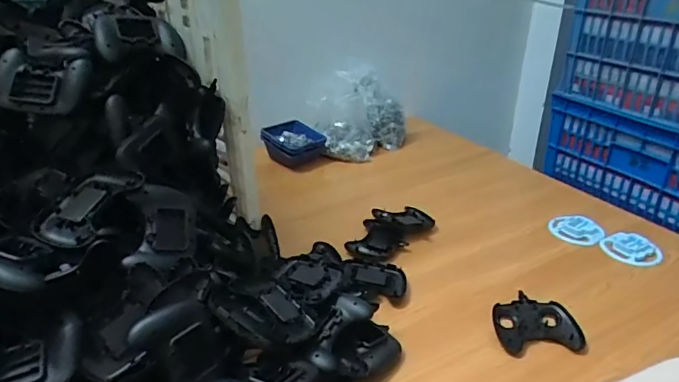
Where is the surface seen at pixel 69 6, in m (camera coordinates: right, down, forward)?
(-0.454, -0.310, 0.808)

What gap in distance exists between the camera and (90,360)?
53.4 centimetres

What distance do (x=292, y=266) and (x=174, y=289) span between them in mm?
218

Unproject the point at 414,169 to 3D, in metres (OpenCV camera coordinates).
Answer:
(0.195, -0.055, 1.251)

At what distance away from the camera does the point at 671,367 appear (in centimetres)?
30.9

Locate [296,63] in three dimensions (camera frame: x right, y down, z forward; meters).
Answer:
(-0.099, -0.295, 1.104)

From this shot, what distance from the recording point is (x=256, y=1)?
946 millimetres

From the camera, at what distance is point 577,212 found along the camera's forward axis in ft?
3.50

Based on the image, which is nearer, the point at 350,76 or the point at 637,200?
the point at 350,76

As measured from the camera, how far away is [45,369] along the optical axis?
491 mm

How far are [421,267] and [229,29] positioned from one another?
51.5 cm

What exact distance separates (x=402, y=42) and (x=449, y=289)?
2.391ft

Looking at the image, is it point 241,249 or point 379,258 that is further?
point 379,258

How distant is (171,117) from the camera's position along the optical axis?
2.370 ft

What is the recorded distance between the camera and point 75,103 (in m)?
0.64

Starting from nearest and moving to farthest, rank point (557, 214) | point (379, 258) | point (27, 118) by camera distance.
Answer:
point (27, 118), point (379, 258), point (557, 214)

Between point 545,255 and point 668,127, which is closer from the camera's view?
point 545,255

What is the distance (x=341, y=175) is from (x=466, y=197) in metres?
0.30

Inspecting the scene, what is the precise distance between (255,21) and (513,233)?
69.3 cm

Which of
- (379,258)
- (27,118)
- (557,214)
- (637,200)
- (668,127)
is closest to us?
(27,118)

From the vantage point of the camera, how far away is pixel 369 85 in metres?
1.25

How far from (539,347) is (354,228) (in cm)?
41.7

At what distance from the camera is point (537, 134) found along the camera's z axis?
1.82 meters
